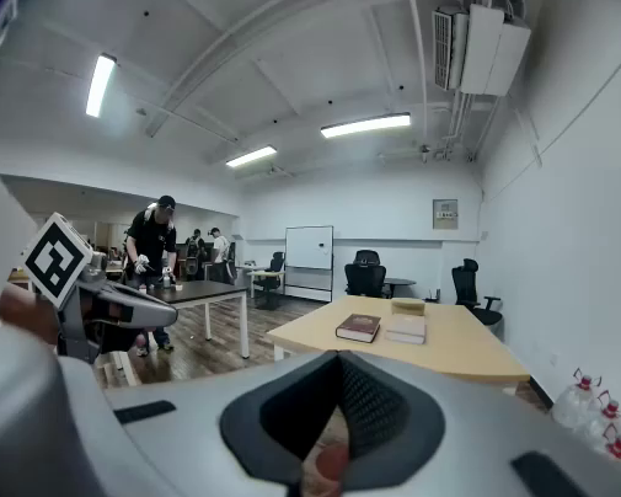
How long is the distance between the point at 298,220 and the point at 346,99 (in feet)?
8.650

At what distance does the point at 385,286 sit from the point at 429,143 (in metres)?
2.571

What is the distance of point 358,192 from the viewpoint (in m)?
3.573

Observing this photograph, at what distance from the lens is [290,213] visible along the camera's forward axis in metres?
4.416

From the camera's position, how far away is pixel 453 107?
164.5 cm

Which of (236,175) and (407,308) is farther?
(236,175)

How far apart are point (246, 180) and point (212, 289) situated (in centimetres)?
417.1

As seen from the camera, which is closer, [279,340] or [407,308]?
[279,340]

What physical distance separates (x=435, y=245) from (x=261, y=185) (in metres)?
4.502

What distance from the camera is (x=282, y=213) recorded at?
14.915ft

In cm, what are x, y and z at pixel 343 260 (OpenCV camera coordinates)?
(67.8, 23.7, 374.9)

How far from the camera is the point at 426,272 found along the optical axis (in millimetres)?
2891

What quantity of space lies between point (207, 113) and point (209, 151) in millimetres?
1420

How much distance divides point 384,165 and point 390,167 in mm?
136

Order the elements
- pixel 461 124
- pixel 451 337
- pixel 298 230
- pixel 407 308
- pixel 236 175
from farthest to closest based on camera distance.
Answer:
pixel 236 175, pixel 298 230, pixel 461 124, pixel 407 308, pixel 451 337

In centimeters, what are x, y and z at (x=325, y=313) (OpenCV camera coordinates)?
(8.2, 38.3, 105.7)

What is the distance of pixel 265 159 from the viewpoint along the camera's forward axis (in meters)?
4.132

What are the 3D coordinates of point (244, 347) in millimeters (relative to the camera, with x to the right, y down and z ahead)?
(-698, 983, 1715)

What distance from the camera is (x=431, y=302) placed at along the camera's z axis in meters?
2.625

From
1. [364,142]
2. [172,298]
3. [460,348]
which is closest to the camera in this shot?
[460,348]

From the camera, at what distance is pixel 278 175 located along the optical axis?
4.664m

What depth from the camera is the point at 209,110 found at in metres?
2.647

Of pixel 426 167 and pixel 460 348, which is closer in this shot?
pixel 460 348
